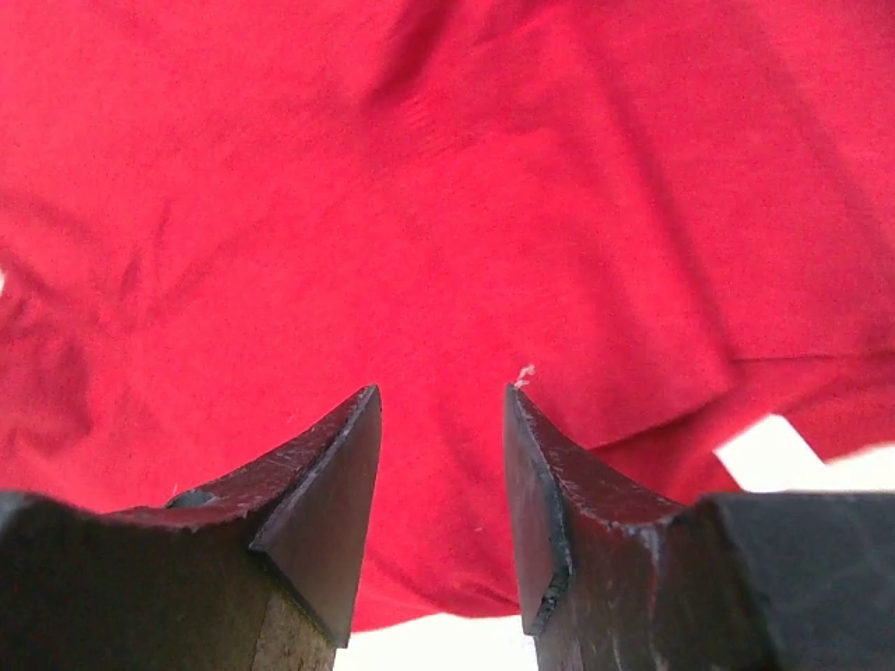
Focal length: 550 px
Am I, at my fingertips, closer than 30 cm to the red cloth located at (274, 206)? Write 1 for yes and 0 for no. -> 1
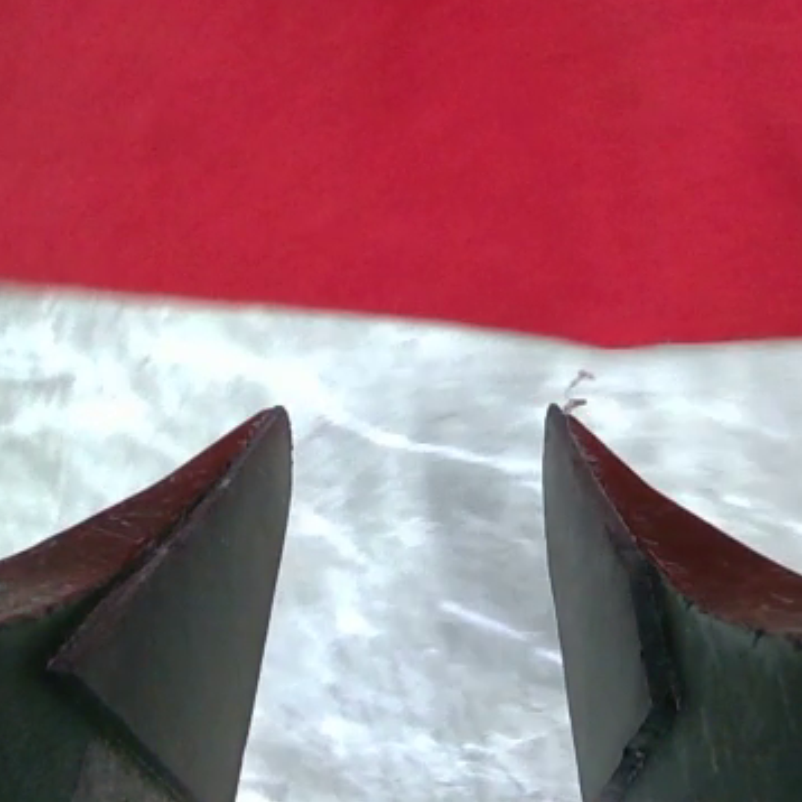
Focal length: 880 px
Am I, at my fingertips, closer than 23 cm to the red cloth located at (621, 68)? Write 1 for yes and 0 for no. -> 1
